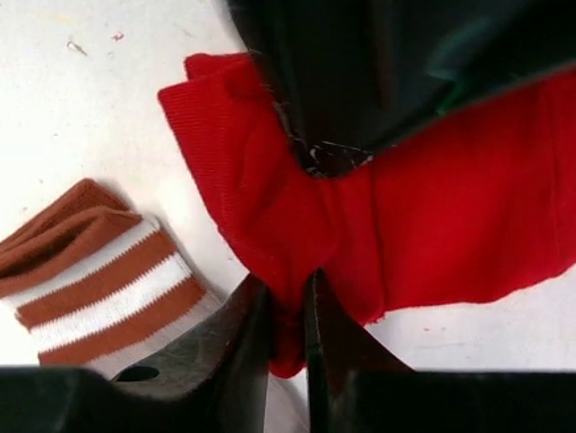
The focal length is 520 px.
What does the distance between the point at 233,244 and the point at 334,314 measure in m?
0.029

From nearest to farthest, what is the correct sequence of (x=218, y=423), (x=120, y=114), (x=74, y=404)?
1. (x=74, y=404)
2. (x=218, y=423)
3. (x=120, y=114)

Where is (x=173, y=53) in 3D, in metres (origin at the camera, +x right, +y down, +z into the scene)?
(-0.035, -0.050, 0.160)

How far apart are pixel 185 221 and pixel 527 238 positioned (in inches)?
4.26

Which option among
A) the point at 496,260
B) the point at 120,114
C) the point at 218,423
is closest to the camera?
the point at 218,423

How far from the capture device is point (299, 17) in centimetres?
8.3

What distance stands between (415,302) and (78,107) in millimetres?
125

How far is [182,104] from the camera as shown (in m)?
0.123

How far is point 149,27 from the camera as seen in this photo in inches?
6.26

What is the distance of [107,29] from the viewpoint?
16.2cm

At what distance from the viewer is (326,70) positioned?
0.094 metres

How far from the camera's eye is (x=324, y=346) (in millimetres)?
89

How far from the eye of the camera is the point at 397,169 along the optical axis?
140 millimetres

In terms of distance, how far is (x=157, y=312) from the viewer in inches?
7.10

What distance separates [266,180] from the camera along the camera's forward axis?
12.0 centimetres

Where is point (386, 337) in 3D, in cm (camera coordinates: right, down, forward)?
(3.4, 4.2, 17.8)

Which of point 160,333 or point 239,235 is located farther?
point 160,333

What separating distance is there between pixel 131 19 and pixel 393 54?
0.102 meters

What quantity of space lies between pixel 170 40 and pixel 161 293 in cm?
8.3

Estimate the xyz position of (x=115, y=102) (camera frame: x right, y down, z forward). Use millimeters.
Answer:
(-56, -37, 169)

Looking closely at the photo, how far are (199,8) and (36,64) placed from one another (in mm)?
58

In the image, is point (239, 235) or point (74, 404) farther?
point (239, 235)

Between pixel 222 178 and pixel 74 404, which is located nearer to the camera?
pixel 74 404
